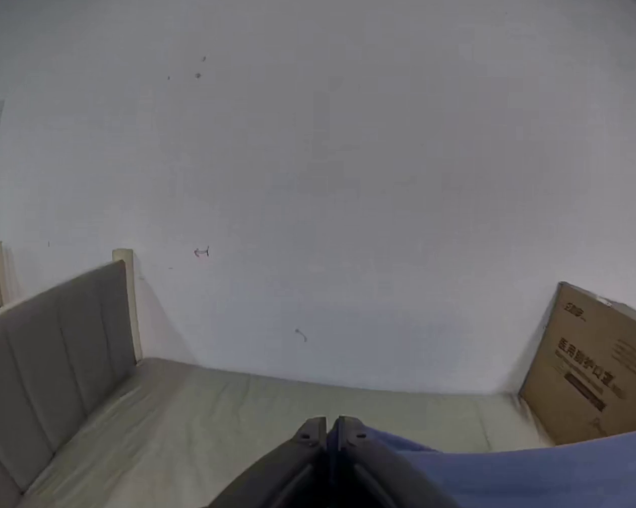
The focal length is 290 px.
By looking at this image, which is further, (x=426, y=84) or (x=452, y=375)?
(x=452, y=375)

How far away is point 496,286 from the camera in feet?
2.721

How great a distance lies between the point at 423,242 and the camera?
2.661 ft

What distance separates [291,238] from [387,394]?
59.8 cm

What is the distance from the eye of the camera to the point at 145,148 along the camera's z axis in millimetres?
771

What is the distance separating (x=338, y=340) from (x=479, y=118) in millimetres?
826

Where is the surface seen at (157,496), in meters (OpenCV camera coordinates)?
(-0.339, 0.469, 0.374)

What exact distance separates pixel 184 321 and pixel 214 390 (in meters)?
0.254

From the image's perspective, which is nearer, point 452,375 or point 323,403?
point 323,403

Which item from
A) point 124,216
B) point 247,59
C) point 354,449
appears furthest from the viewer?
point 124,216

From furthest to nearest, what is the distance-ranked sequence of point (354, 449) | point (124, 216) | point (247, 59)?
point (124, 216)
point (247, 59)
point (354, 449)

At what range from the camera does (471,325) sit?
0.855 meters

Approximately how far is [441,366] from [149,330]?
1042 mm

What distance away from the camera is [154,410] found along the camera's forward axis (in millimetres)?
624

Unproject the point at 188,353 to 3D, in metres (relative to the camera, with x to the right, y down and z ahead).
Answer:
(-0.456, 0.332, 0.891)

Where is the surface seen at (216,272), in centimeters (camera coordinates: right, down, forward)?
(-30.9, 5.0, 84.0)

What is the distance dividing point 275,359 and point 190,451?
42.0 cm

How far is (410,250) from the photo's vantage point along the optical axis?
2.680 feet

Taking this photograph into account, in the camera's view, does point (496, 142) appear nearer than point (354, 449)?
No

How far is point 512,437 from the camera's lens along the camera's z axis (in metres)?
0.634

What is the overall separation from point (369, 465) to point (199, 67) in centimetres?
99.1

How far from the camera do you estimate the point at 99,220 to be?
0.811 meters

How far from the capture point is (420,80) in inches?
28.32
